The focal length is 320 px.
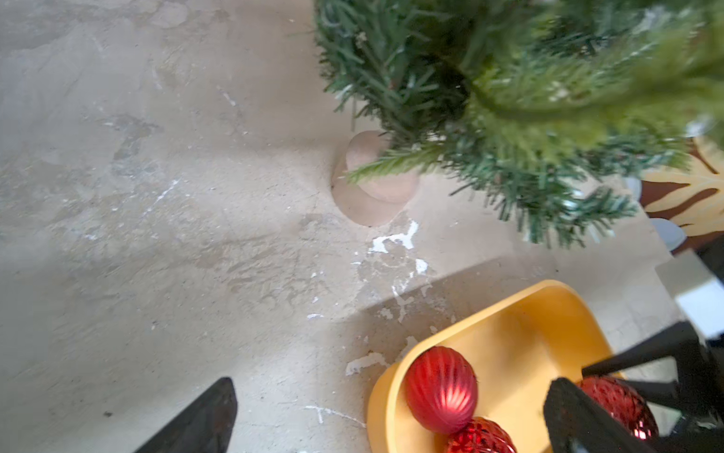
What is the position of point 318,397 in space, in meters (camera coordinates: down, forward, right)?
(0.120, 0.246, -0.031)

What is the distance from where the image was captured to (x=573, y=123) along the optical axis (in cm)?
6.8

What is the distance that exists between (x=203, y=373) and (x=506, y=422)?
0.261 metres

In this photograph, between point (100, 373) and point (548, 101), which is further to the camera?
point (100, 373)

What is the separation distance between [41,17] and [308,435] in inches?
15.13

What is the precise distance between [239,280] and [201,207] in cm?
6.5

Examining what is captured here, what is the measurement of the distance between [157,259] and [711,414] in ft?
1.300

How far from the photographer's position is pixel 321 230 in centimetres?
30.2

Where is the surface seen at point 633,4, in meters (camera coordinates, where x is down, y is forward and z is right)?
(-0.053, 0.073, 0.070)

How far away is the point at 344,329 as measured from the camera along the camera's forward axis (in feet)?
0.895

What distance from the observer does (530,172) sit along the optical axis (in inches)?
4.88

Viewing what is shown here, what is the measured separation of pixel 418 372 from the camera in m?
0.238

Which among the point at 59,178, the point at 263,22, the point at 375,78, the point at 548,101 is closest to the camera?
the point at 548,101

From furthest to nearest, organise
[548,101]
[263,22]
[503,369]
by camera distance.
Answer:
[263,22] → [503,369] → [548,101]

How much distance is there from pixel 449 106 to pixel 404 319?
0.679 ft

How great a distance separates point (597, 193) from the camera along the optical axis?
14.7 centimetres

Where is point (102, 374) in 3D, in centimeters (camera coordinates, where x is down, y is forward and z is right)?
(8.4, 21.2, -15.6)

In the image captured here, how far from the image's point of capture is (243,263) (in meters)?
0.266

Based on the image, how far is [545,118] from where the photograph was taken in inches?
2.99

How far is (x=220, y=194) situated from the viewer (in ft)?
0.924

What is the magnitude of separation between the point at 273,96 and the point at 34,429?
0.951 feet

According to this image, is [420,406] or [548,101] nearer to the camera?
[548,101]

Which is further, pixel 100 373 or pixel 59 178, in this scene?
pixel 59 178
